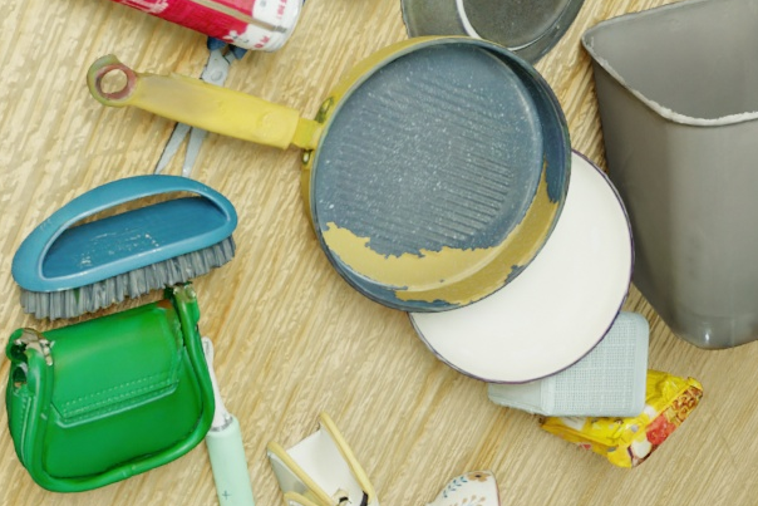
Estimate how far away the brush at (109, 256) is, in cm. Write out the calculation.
Edge pixels: (12, 277), (234, 206)
True size across the view ≈ 14.3 cm
Size in the image = √((234 - 12)² + (277 - 206)²) = 233 px
Focal length ≈ 1150 px
Depth = focal length × true size / size in the image = 1150 × 14.3 / 233 = 70.6 cm
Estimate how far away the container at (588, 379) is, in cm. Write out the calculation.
Edge pixels: (487, 385), (646, 384)
True size across the view ≈ 13.5 cm
Size in the image = √((646 - 487)² + (385 - 384)²) = 159 px
Depth = focal length × true size / size in the image = 1150 × 13.5 / 159 = 97.6 cm
